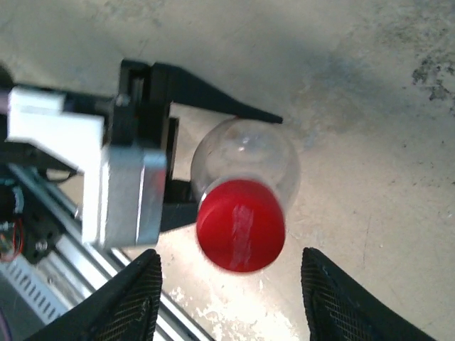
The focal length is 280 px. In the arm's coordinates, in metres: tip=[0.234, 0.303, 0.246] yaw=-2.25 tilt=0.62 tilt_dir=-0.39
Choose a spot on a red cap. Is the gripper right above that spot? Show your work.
Red cap: at (240, 225)
Spot straight below the gripper: (231, 263)
Error right in the image: about 0.005 m
Error up in the image: about 0.013 m
Image right, in the arm's axes = (cos(yaw), sin(yaw)) = (cos(-2.25), sin(-2.25)) = (-0.628, -0.778)
Image up, in the arm's axes = (-sin(yaw), cos(yaw)) = (0.778, -0.628)
Move = error right * image right + error up * image up = 0.005 * (-0.628, -0.778) + 0.013 * (0.778, -0.628) = (0.007, -0.012) m
Goal = tip + move = (0.234, 0.303) + (0.007, -0.012) = (0.241, 0.291) m
Distance to move = sqrt(0.007^2 + (-0.012)^2) = 0.014 m
Lined up (within 0.02 m)? 0.014 < 0.02, so yes
